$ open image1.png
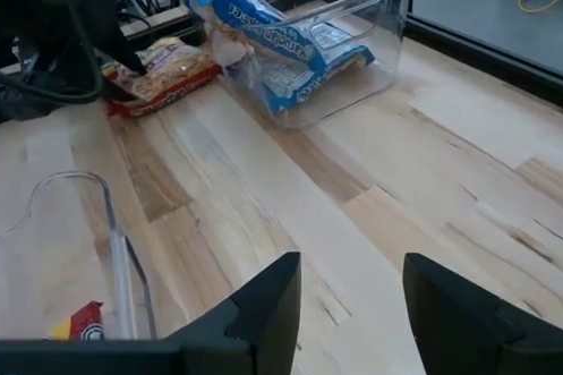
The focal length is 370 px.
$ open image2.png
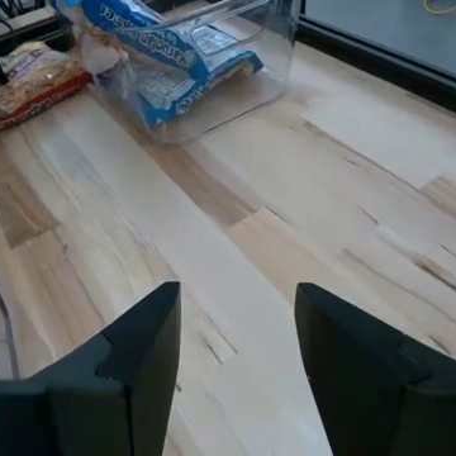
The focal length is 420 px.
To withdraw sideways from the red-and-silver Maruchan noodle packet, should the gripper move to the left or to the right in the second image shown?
Right.

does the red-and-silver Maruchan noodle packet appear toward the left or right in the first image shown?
Left.

